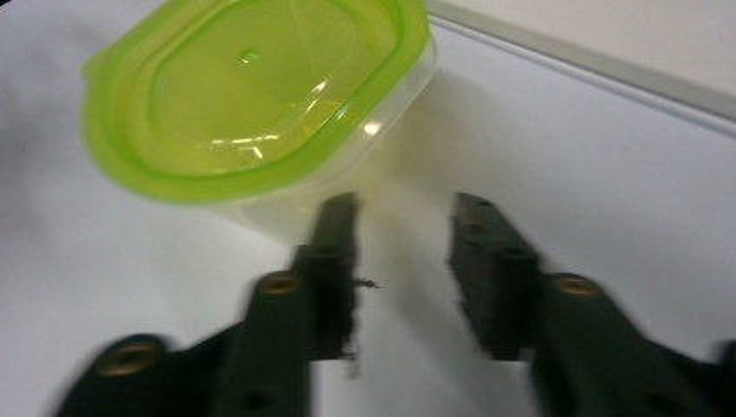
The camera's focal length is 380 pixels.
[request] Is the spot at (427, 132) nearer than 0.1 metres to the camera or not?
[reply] no
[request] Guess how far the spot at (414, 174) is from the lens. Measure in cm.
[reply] 15 centimetres
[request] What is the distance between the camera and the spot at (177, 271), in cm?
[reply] 15 centimetres
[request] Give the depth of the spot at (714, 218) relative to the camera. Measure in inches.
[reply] 5 inches
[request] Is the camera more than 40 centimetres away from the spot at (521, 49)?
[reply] no
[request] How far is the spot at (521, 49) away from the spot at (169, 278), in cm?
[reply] 18 centimetres
